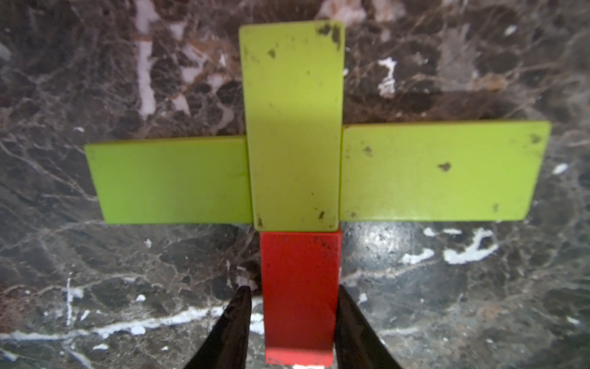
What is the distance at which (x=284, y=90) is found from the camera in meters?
0.06

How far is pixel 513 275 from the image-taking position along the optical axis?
0.291 ft

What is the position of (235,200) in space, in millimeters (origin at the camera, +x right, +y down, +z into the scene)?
(-19, 7, 72)

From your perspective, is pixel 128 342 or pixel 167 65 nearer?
pixel 167 65

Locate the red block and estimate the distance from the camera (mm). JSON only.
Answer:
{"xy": [300, 262], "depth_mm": 74}

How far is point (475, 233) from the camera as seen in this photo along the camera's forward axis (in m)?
0.09

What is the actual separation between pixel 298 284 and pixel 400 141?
5.8 cm

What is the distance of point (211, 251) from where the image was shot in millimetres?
94

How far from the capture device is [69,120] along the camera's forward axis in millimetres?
82

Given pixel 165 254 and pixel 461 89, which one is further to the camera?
pixel 165 254

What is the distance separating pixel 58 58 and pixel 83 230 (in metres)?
0.07

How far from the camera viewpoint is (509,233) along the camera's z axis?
0.276 feet

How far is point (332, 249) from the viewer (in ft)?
0.24

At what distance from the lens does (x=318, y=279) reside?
0.08 metres

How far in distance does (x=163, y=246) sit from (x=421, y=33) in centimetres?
12.9

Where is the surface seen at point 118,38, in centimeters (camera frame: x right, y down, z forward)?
(-6.2, -4.7, 7.4)

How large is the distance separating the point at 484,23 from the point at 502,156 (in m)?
0.04
